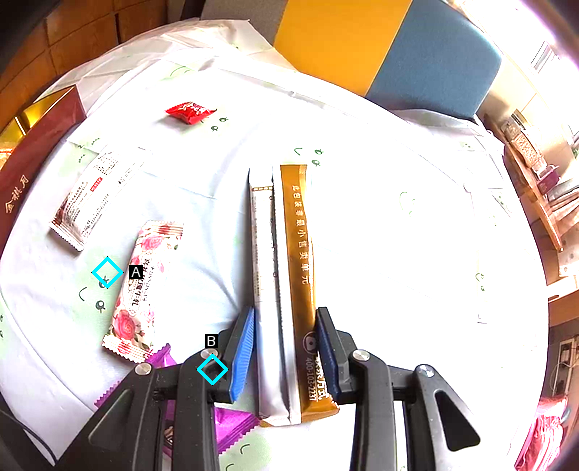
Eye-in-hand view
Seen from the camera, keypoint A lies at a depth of 107 mm.
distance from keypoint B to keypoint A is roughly 98 mm
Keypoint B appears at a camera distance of 70 mm.
